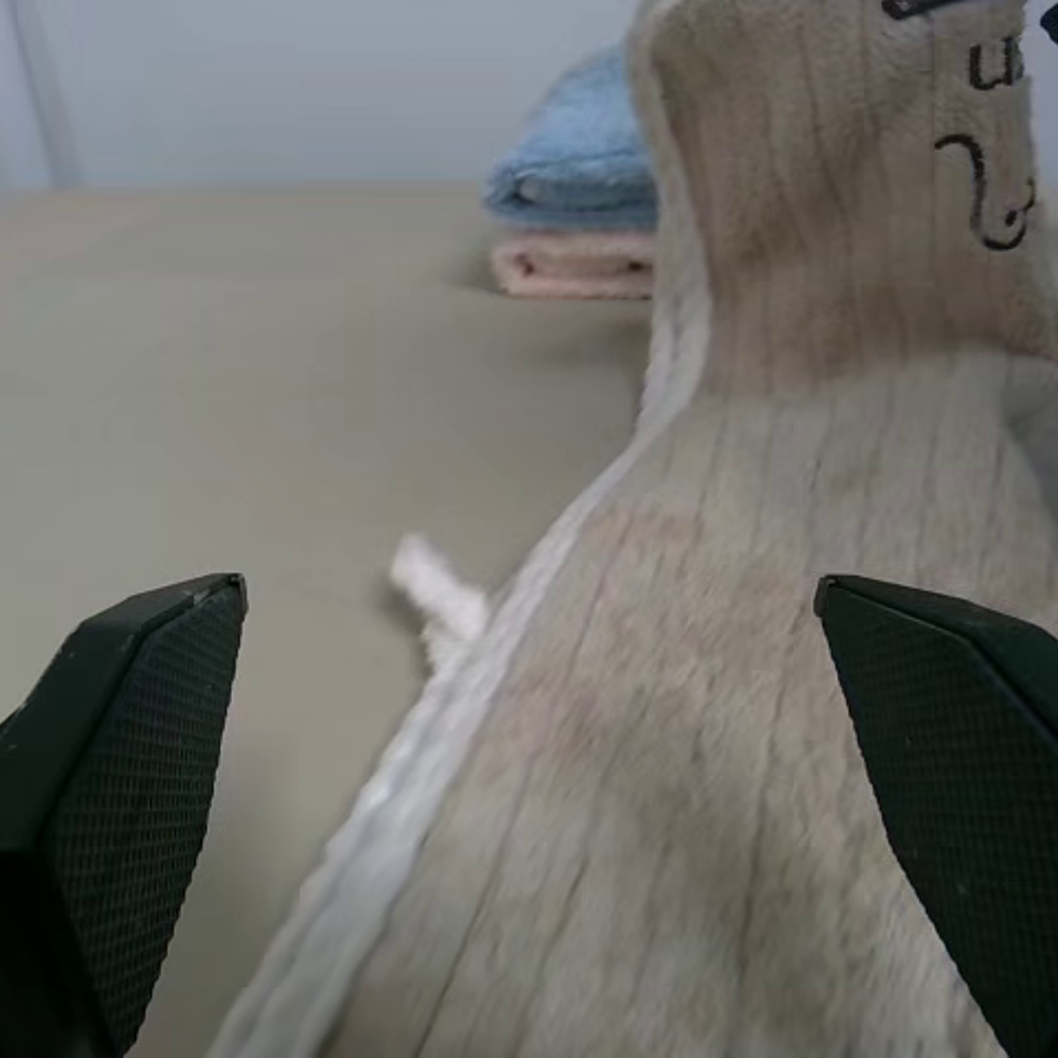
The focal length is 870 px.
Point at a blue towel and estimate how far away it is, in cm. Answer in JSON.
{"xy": [576, 175], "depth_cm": 35.9}
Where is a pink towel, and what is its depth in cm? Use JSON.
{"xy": [536, 263], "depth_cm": 40.0}
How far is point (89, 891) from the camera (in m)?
0.064
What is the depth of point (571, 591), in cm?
18.8
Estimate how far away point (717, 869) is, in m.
0.129
